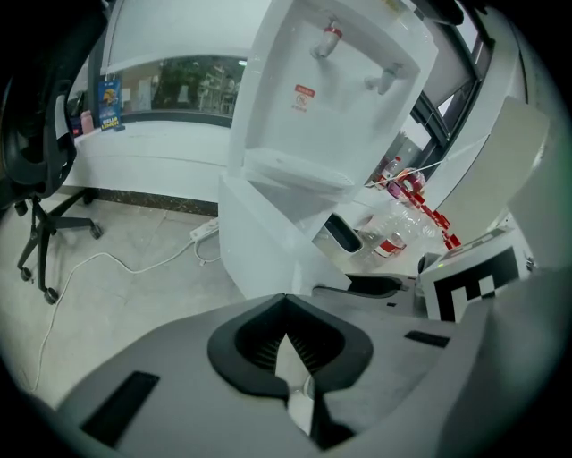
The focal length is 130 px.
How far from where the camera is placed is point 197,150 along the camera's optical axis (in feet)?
1.39

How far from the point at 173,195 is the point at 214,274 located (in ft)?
1.42

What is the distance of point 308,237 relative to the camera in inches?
18.63

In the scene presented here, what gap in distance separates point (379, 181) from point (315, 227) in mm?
572

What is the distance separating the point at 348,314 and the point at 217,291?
1.631 ft

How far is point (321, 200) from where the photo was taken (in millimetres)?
365

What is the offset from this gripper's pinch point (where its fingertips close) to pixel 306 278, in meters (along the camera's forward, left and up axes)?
(0.047, -0.018, -0.005)

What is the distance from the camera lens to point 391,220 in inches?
27.78

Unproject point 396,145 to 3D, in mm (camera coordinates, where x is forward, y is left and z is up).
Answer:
(754, -858, 653)

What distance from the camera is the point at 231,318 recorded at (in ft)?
0.23

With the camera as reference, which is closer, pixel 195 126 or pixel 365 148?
pixel 365 148

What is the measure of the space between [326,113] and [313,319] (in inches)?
11.76

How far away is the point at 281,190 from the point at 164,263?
53.5cm

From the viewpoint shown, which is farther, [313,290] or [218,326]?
[313,290]

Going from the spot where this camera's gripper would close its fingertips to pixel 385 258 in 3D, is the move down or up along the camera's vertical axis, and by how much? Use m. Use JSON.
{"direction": "down", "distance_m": 0.115}

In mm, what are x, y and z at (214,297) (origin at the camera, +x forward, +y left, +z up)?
(424, 249, -241)

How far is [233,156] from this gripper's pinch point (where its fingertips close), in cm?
23.1

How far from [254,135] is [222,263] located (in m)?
0.46

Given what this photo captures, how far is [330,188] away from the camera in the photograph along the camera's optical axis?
0.26m

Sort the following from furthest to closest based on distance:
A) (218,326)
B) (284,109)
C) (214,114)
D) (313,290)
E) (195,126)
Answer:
(214,114) > (195,126) > (284,109) > (313,290) > (218,326)

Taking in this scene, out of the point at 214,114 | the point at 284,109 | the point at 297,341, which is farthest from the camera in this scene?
the point at 214,114

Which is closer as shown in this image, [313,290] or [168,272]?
[313,290]

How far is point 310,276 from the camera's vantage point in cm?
15.5

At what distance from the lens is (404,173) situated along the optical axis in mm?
769

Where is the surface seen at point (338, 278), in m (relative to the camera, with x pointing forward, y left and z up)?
(0.162, -0.069, -0.062)

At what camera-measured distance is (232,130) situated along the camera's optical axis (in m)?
0.18

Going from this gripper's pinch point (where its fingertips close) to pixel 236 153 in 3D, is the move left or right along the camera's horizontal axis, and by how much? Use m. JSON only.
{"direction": "left", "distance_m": 0.092}
